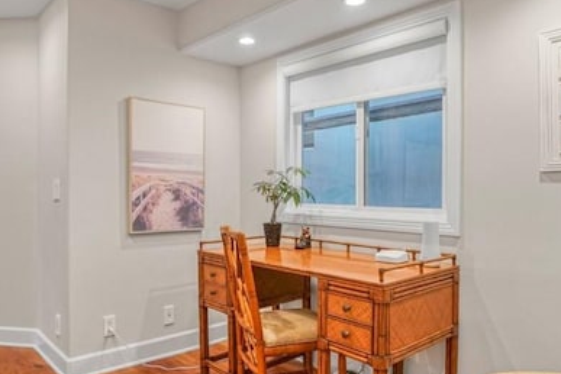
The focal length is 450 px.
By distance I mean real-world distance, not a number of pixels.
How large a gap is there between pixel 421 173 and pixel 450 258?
0.55 metres

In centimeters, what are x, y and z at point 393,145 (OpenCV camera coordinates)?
(66, -24, 274)

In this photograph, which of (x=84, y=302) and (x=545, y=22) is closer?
(x=545, y=22)

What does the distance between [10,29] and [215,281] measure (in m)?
2.44

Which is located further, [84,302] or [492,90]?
[84,302]

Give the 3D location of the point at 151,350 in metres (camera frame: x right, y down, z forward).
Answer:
(-0.90, 1.13, 3.05)

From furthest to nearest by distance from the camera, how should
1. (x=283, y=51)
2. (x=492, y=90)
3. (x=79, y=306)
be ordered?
(x=283, y=51) → (x=79, y=306) → (x=492, y=90)

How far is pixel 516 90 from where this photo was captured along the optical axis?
215 cm

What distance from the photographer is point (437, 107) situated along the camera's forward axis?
8.29 feet

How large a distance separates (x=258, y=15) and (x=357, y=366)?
7.06 ft

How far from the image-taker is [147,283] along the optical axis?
3.07 m

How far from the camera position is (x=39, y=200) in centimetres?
326

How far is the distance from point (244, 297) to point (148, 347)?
1.23 meters

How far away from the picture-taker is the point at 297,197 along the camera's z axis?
9.45 ft

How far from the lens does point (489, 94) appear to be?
2.25 m

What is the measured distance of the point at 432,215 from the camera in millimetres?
2501

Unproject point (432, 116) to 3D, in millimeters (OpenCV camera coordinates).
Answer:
(819, -377, 2545)

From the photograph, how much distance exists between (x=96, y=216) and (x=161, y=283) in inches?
26.3

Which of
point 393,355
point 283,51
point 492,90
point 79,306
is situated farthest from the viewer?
point 283,51

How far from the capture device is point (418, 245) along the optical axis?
2.50 metres

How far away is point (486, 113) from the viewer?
7.40 ft

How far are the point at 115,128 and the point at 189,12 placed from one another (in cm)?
98

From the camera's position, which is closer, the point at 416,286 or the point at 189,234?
the point at 416,286
